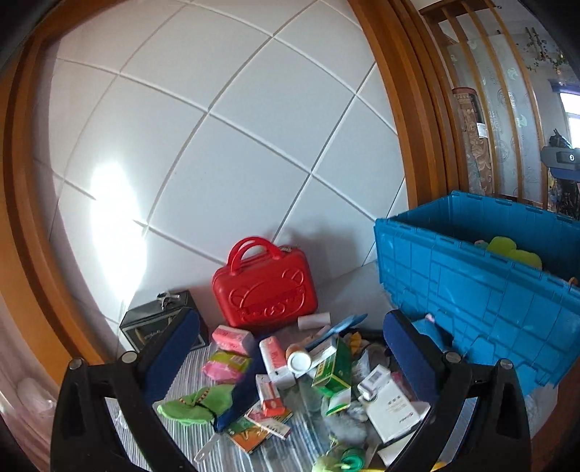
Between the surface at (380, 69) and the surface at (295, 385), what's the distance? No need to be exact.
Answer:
118 centimeters
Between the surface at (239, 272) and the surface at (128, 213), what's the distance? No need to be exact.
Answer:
43 centimeters
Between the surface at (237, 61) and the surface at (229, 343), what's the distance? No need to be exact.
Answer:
93 centimeters
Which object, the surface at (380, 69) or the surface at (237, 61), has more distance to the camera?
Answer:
the surface at (380, 69)
